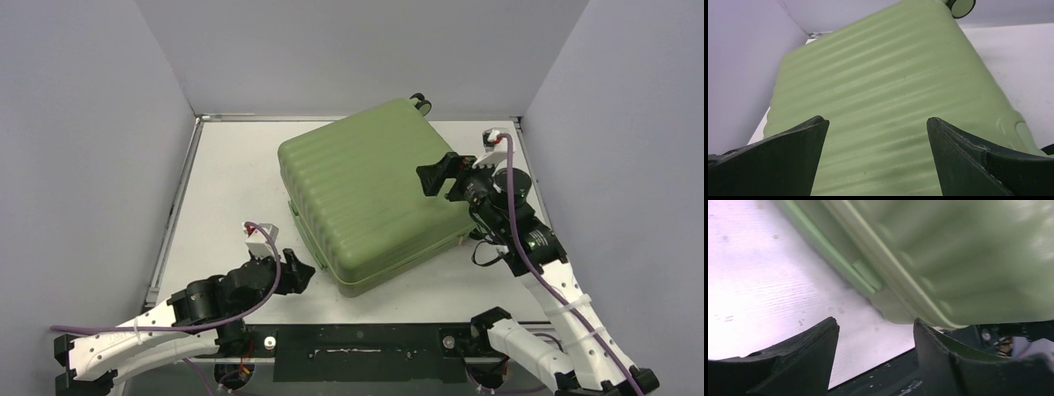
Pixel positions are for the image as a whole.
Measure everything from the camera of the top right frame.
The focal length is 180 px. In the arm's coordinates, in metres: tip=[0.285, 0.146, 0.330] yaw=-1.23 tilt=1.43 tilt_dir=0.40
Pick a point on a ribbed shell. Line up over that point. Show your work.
Ribbed shell: at (891, 90)
Going straight down, the gripper lands at: (903, 146)
Error right in the image ≈ -0.012 m
Error up in the image ≈ 0.086 m
Image right, in the arm's axes = (cos(yaw), sin(yaw)) = (cos(-1.23), sin(-1.23)) = (0.334, -0.942)
Image up, in the arm's axes = (-sin(yaw), cos(yaw)) = (0.942, 0.334)
Move = error right × image right + error up × image up = -0.012 × (0.334, -0.942) + 0.086 × (0.942, 0.334) = (0.077, 0.040) m
New position = tip + move = (0.285, 0.146) + (0.077, 0.040) = (0.362, 0.186) m
Length of the move = √(0.077² + 0.040²) = 0.087 m
Lined up already (within 0.02 m)? 0.087 ≥ 0.02, so no
